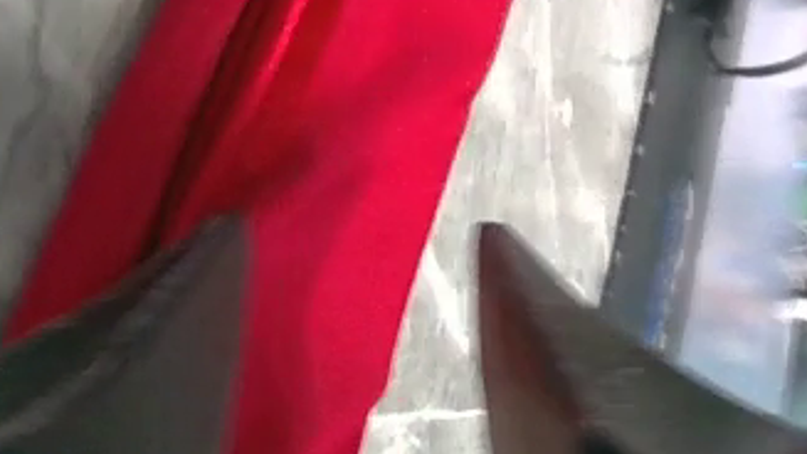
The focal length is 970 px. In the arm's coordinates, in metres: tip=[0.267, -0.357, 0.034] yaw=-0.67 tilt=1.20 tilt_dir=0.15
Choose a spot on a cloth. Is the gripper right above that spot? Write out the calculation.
Cloth: at (294, 94)
Spot straight below the gripper: (264, 226)
Offset right in the image ~ 0.009 m
Offset up in the image ~ 0.021 m
Image right, in the arm's axes = (cos(yaw), sin(yaw)) = (cos(-0.67), sin(-0.67)) = (0.784, -0.621)
Image up, in the arm's axes = (-sin(yaw), cos(yaw)) = (0.621, 0.784)
Move = offset right * image right + offset up * image up = 0.009 * (0.784, -0.621) + 0.021 * (0.621, 0.784) = (0.020, 0.011) m
New position = tip + move = (0.267, -0.357) + (0.020, 0.011) = (0.287, -0.346) m
Length of the move = sqrt(0.020**2 + 0.011**2) = 0.023 m
Lined up (within 0.02 m)? 0.023 >= 0.02, so no
